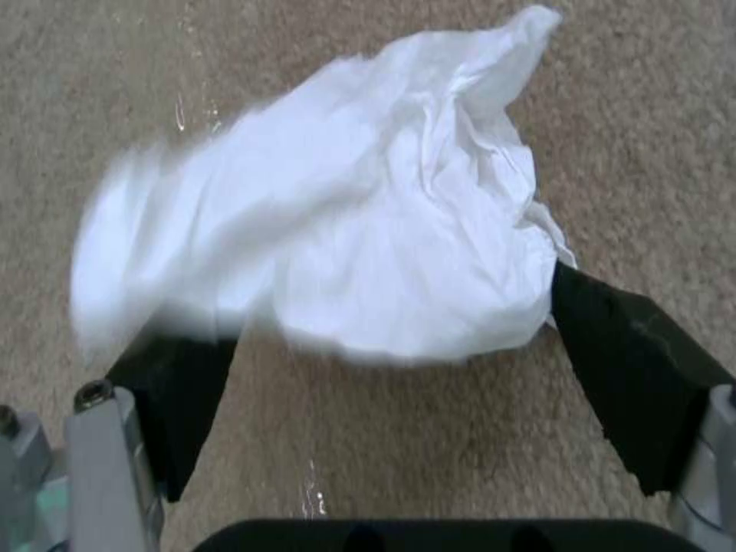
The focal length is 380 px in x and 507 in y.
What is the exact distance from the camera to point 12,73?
19.9 centimetres

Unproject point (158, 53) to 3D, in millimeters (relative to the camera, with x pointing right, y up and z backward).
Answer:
(-99, 79, -174)

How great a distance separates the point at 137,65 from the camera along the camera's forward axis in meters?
0.177

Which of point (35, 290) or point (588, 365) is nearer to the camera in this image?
point (588, 365)

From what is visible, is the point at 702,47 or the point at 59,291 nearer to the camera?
the point at 702,47

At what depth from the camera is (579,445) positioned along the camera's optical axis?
0.370 feet

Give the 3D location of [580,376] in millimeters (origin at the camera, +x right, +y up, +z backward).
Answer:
(58, -21, -102)

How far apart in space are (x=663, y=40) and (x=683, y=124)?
0.022 m

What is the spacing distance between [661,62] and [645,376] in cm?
8.5

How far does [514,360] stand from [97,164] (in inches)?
7.67

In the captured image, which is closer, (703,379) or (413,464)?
(703,379)

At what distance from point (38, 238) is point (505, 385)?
0.218 meters

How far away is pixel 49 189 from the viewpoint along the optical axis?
183mm

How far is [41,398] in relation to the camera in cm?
16.9

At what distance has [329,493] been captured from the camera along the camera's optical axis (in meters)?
0.130

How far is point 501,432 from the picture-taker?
0.119 m

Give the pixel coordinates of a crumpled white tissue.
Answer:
(368, 223)

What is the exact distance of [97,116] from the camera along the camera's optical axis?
18.0 centimetres
